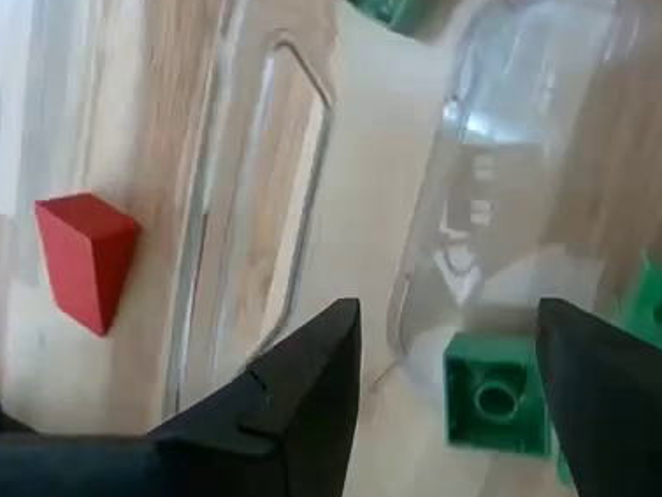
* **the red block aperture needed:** 3.3cm
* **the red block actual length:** 6.2cm
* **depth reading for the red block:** 22.0cm
